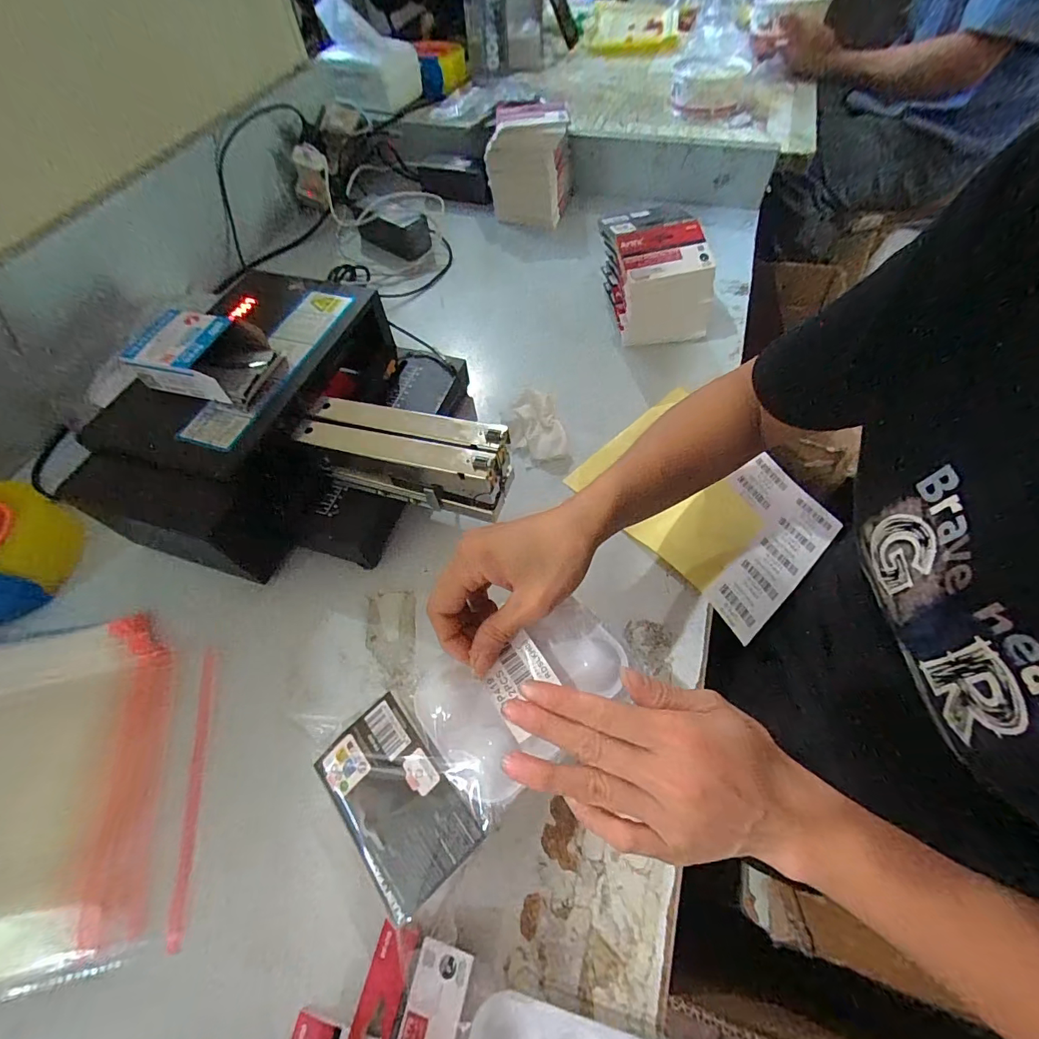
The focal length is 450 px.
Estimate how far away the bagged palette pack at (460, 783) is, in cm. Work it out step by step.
Opposite edges: (584, 607), (357, 851)
Physical size ≈ 19.8 cm
Apparent size = sqrt((584 - 357)^2 + (851 - 607)^2) = 333 px
Distance = focal length * physical size / apparent size = 450 * 19.8 / 333 = 26.8 cm
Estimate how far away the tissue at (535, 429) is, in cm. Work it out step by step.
Opposite edges: (538, 390), (538, 467)
Physical size ≈ 8.7 cm
Apparent size = 467 - 390 = 77 px
Distance = focal length * physical size / apparent size = 450 * 8.7 / 77 = 50.8 cm
